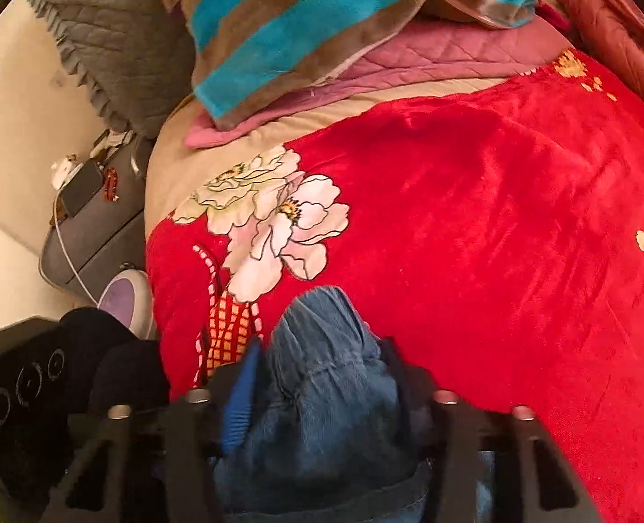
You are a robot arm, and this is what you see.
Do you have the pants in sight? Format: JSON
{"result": true}

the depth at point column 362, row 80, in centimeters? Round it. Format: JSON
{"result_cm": 28}

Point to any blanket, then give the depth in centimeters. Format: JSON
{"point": [482, 213], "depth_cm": 15}

